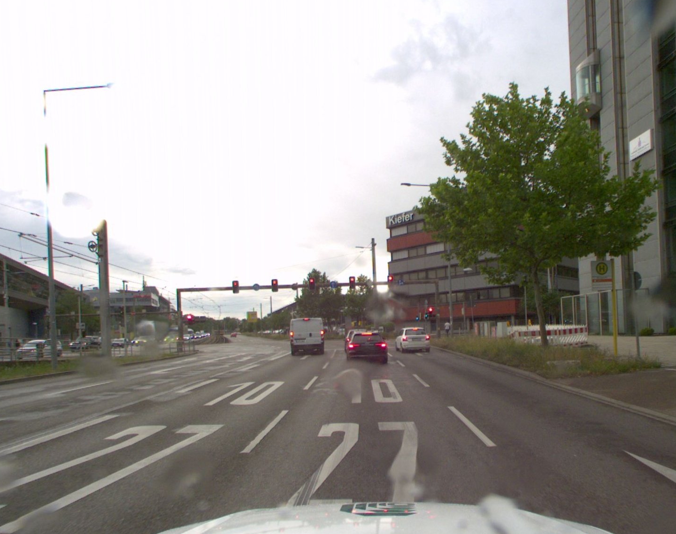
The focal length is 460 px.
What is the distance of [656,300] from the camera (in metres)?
27.7

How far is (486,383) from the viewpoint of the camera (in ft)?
37.0

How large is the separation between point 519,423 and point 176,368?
15637 millimetres

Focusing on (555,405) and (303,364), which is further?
(303,364)

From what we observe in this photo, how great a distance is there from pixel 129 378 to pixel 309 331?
1325 centimetres

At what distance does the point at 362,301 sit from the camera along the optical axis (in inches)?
2519

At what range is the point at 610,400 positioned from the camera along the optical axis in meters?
8.37

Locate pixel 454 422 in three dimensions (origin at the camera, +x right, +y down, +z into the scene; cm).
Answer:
(185, 242, 683)

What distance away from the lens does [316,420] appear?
735 cm

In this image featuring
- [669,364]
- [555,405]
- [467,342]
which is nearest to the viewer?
[555,405]

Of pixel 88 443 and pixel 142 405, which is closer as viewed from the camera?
pixel 88 443

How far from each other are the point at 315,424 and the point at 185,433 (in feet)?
6.37

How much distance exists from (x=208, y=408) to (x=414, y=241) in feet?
222

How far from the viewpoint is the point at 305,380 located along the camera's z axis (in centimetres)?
1306

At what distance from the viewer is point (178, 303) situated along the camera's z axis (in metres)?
39.2

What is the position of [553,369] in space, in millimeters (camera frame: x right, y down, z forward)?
(6294, 2929, 12564)

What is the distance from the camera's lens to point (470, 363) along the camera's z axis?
16.8 meters

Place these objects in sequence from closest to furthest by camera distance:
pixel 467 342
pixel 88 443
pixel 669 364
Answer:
1. pixel 88 443
2. pixel 669 364
3. pixel 467 342

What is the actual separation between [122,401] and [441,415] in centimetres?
705

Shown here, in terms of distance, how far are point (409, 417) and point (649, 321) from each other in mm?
28143

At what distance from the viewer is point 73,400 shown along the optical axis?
1063 cm

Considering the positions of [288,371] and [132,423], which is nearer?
[132,423]

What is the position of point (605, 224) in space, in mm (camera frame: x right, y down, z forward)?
(8029, -1258, 13348)
